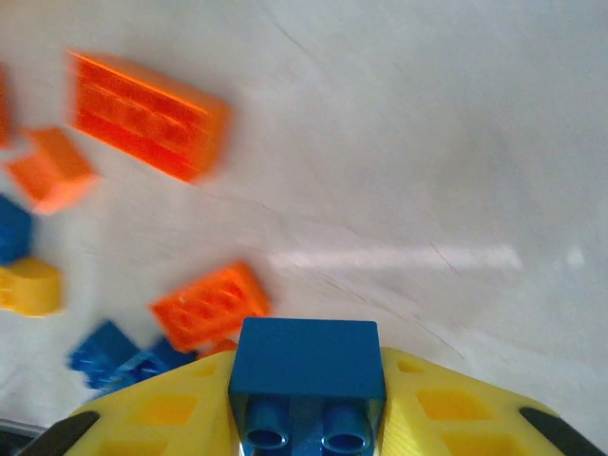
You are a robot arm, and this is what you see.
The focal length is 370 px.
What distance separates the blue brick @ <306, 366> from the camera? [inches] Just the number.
3.0

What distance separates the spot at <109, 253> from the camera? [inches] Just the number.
8.4

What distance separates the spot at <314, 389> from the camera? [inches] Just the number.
2.9

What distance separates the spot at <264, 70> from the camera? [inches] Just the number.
5.8

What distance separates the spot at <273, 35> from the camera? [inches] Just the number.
5.5

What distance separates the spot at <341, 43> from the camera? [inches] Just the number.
5.3

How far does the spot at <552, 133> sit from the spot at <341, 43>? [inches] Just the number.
3.1

